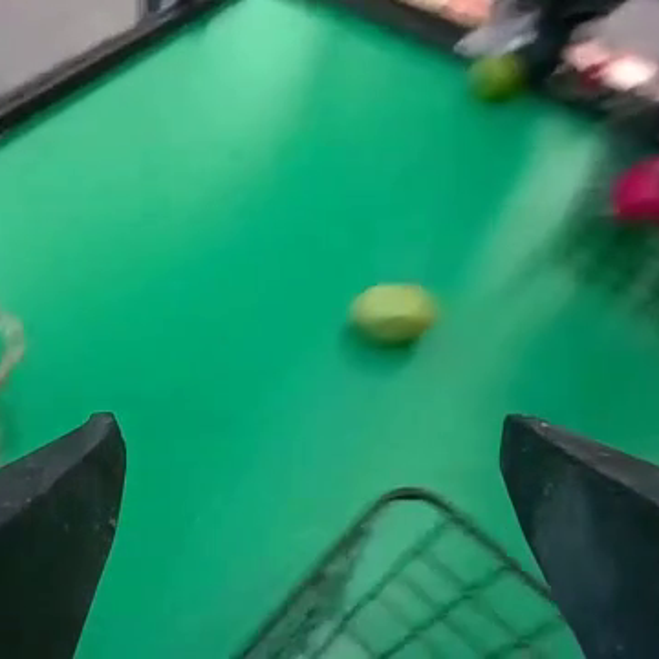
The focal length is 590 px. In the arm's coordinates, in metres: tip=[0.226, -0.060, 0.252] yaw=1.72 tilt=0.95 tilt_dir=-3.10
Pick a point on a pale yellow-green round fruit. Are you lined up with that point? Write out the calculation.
Pale yellow-green round fruit: pixel (394, 308)
Spot straight below the gripper: (210, 635)
Offset right in the picture ≈ 0.118 m
Offset up in the picture ≈ 0.209 m
Picture right, in the arm's axes = (cos(yaw), sin(yaw)) = (cos(1.72), sin(1.72)) = (-0.149, 0.989)
Picture up, in the arm's axes = (-sin(yaw), cos(yaw)) = (-0.989, -0.149)
Move = offset right × picture right + offset up × picture up = 0.118 × (-0.149, 0.989) + 0.209 × (-0.989, -0.149) = (-0.224, 0.086) m
New position = tip + move = (0.226, -0.060) + (-0.224, 0.086) = (0.002, 0.026) m
Distance to move = √((-0.224)² + 0.086²) = 0.240 m
Lined up (within 0.02 m)? 0.240 ≥ 0.02, so no
